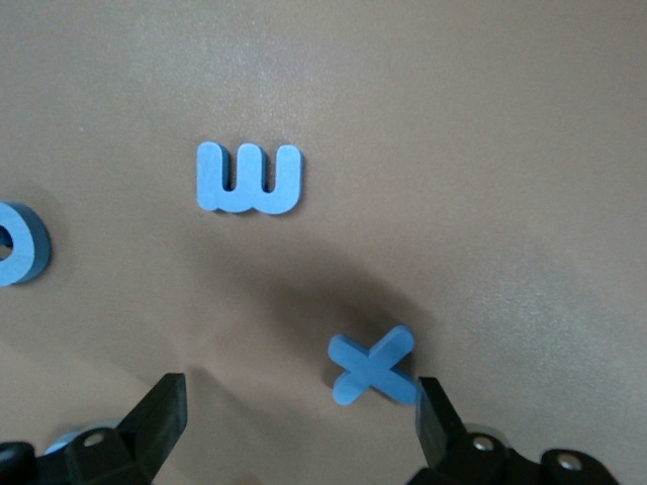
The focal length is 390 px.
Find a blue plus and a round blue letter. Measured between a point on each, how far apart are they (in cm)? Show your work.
Blue plus: pixel (374, 366), depth ≈ 14.6 cm
Round blue letter: pixel (15, 245), depth ≈ 14.4 cm
Difference in the image plane ≈ 14.1 cm
Depth difference = 14.6 − 14.4 = 0.2 cm
Total distance = √(difference in the image plane² + depth difference²) = √(14.1² + 0.2²) = 14.1 cm
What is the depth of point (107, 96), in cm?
14.2
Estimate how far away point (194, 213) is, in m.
0.147
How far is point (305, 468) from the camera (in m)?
0.161
